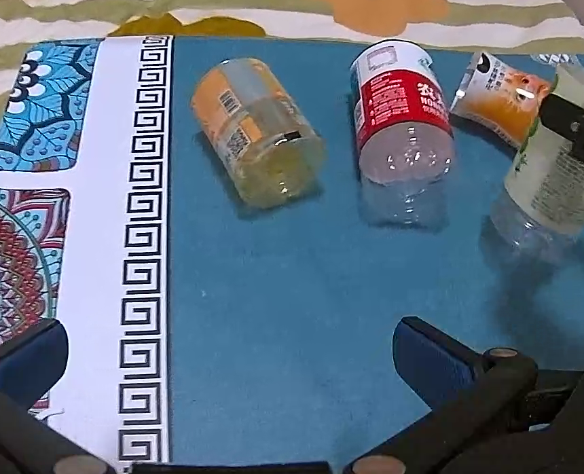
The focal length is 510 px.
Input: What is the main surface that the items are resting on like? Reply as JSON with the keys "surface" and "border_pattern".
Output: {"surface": "blue-teal mat or cloth", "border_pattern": "black and white Greek key"}
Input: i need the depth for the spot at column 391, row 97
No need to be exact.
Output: 31 cm
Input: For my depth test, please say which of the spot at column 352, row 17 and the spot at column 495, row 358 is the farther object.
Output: The spot at column 352, row 17
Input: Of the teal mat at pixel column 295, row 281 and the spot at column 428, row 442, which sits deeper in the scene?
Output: The teal mat at pixel column 295, row 281
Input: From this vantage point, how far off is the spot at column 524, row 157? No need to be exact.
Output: 26 cm
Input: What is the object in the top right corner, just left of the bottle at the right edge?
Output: It is a small orange and white packet.
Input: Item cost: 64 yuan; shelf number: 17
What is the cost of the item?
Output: The item costs 64 yuan.
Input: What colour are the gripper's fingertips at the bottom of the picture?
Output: The gripper's fingertips are black or very dark.
